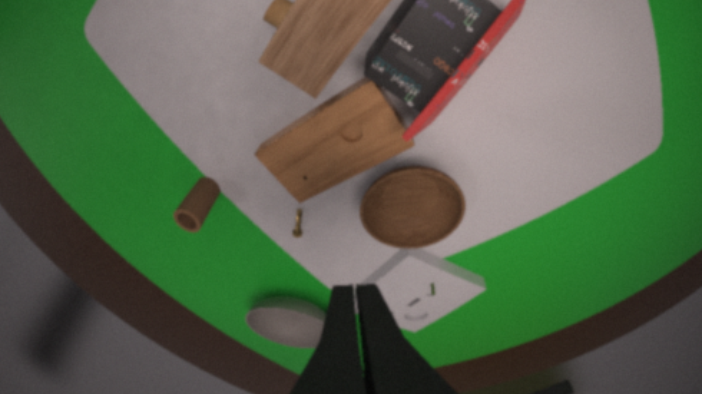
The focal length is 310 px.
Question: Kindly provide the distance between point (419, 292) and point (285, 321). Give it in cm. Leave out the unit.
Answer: 23.4

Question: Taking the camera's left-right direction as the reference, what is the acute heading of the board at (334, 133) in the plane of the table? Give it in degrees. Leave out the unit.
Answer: 34

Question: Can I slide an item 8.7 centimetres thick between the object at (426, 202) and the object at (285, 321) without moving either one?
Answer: yes

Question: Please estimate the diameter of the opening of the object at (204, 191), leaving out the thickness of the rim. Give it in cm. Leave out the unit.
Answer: 2.1

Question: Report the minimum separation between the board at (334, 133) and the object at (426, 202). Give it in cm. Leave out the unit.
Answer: 1.0

